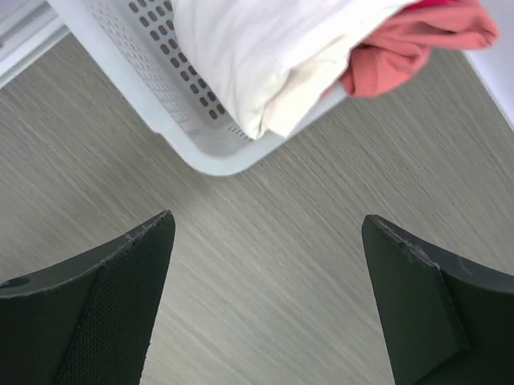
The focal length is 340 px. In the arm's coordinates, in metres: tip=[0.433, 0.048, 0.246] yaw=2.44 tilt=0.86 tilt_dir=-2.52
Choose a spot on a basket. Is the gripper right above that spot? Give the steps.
Basket: at (116, 9)
Going straight down, the gripper lands at: (215, 185)
Error right in the picture ≈ -0.094 m
Error up in the picture ≈ 0.173 m
Picture right, in the arm's axes = (cos(yaw), sin(yaw)) = (cos(2.44), sin(2.44)) = (-0.764, 0.645)
Picture up, in the arm's axes = (-sin(yaw), cos(yaw)) = (-0.645, -0.764)
Move = error right × picture right + error up × picture up = -0.094 × (-0.764, 0.645) + 0.173 × (-0.645, -0.764) = (-0.040, -0.193) m
Goal = tip + move = (0.433, 0.048) + (-0.040, -0.193) = (0.393, -0.145) m
Length of the move = √((-0.040)² + (-0.193)²) = 0.197 m
Lined up (within 0.02 m)? 0.197 ≥ 0.02, so no
